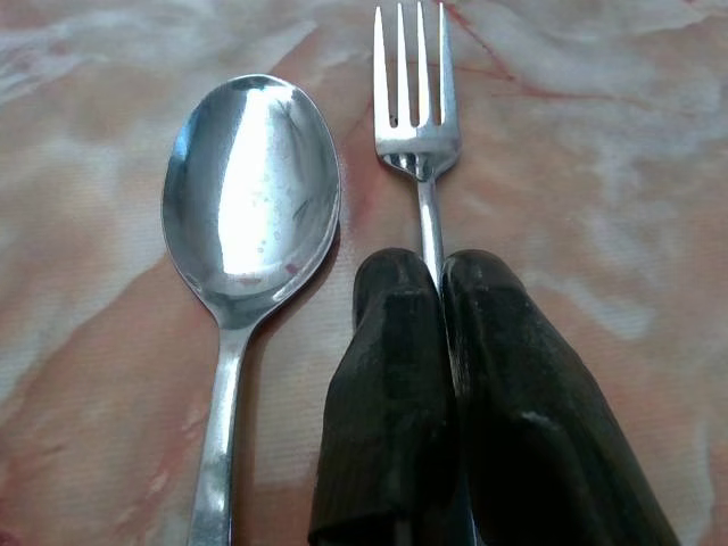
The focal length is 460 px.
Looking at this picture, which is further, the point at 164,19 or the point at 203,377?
the point at 164,19

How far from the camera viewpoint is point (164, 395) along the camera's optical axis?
93mm

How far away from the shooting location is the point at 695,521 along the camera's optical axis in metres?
0.087

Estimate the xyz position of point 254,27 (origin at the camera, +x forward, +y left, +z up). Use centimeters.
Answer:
(15.3, 3.7, 8.1)

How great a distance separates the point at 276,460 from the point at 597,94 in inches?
5.58

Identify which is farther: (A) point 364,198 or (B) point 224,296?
(A) point 364,198

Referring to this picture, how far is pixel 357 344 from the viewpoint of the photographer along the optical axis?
8.0cm

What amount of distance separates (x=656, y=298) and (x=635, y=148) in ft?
0.165

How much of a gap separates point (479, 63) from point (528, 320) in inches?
4.22

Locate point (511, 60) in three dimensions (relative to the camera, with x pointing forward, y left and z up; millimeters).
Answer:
(150, -48, 69)

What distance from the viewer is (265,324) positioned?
10.0 centimetres

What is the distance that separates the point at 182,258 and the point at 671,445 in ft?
0.360

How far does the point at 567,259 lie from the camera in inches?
4.50

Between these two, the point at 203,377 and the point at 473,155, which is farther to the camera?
the point at 473,155

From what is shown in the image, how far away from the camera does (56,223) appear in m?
0.112

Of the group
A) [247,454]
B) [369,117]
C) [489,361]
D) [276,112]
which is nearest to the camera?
[489,361]

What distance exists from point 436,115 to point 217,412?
0.101m

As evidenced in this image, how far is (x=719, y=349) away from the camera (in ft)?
0.342

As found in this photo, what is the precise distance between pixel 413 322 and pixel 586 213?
0.071 m

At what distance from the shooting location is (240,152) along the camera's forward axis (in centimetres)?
10.4

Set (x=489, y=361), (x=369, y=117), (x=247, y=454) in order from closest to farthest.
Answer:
(x=489, y=361), (x=247, y=454), (x=369, y=117)

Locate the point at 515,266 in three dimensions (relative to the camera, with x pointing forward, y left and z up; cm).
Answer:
(11.2, -3.7, 0.1)

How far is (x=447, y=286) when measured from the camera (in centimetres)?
10.0
